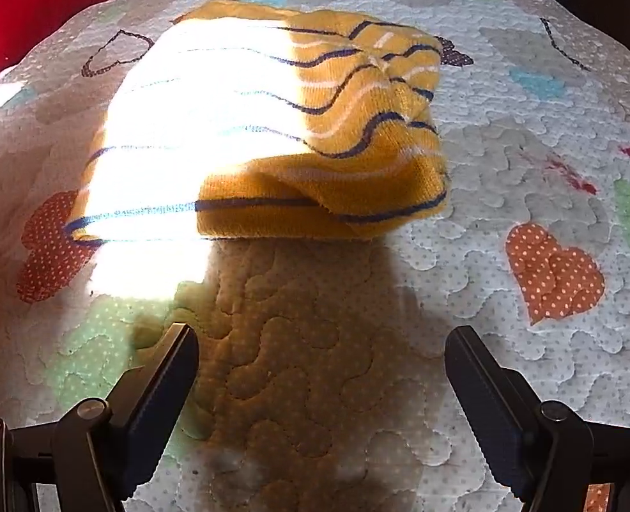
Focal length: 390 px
1. distance camera the spot at pixel [112, 323]
A) 5cm
B) 12cm
C) 17cm
D) 8cm
C) 17cm
2. distance camera the spot at pixel [36, 394]
A) 58cm
B) 116cm
C) 15cm
D) 29cm
C) 15cm
3. distance camera the spot at pixel [439, 395]
A) 15cm
B) 24cm
A) 15cm
4. distance camera the spot at pixel [317, 374]
A) 23cm
B) 16cm
B) 16cm
5. distance camera the spot at pixel [345, 328]
A) 17cm
B) 8cm
C) 35cm
D) 73cm
A) 17cm
6. distance camera the spot at pixel [107, 298]
A) 18cm
B) 8cm
A) 18cm
7. Report the depth value at the spot at pixel [447, 226].
A) 13cm
B) 30cm
C) 44cm
D) 20cm
D) 20cm
